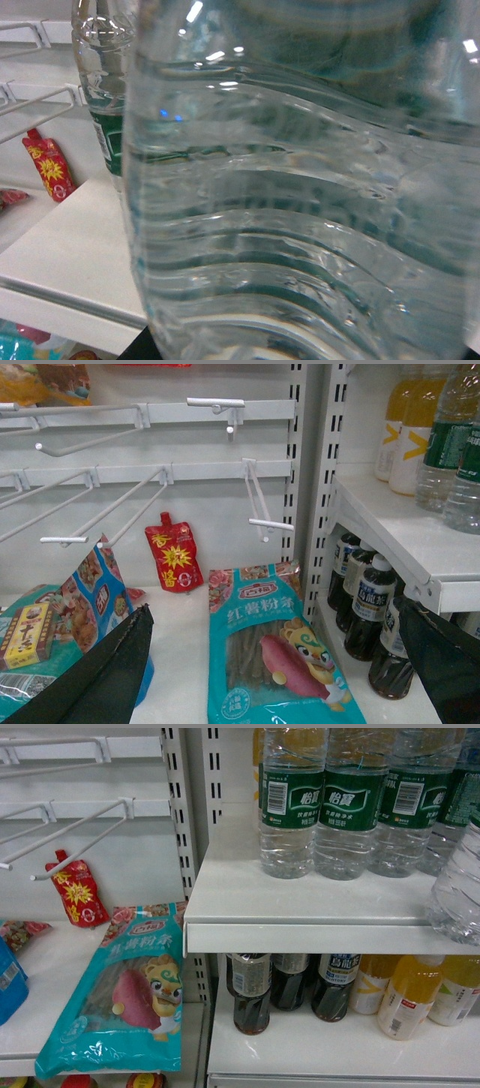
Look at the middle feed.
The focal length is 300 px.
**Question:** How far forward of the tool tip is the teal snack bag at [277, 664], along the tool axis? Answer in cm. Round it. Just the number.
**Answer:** 21

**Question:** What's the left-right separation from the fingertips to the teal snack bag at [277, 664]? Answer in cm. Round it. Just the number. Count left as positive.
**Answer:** -4

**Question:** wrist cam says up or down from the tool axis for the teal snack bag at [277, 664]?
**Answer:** down

